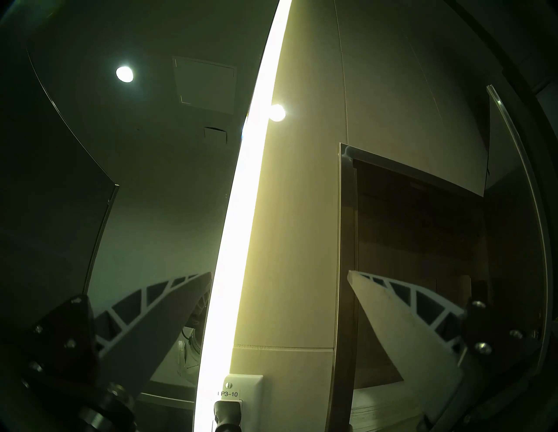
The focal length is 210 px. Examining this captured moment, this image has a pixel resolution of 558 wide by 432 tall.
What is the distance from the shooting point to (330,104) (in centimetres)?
38.6

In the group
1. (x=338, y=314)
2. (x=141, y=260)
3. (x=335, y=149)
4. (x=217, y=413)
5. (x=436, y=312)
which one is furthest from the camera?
(x=141, y=260)

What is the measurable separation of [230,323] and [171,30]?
1.380 m

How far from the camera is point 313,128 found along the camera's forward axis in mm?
356

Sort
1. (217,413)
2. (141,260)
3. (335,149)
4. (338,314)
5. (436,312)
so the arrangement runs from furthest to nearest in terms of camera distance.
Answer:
1. (141,260)
2. (335,149)
3. (338,314)
4. (217,413)
5. (436,312)

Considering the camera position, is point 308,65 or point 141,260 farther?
point 141,260

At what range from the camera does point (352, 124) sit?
384 millimetres

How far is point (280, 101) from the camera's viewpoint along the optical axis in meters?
0.355

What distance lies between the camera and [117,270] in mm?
1164

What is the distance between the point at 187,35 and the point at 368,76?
1.050 m

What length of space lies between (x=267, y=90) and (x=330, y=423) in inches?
19.73

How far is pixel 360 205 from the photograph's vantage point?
440mm

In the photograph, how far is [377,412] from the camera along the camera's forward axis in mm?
258

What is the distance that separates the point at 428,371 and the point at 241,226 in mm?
236

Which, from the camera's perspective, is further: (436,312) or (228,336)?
(228,336)

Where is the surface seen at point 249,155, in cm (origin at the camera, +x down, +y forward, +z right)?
(-8.7, 29.5, -4.1)

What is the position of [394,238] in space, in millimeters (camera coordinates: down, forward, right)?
(47, 440, 250)

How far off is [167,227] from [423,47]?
1618mm

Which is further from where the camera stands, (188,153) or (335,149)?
(188,153)

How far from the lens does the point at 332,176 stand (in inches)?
13.19

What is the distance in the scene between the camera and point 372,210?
44.5 cm

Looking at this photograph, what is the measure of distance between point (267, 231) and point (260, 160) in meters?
0.108

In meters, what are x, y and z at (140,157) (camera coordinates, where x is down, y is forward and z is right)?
(-0.429, 1.405, -0.985)
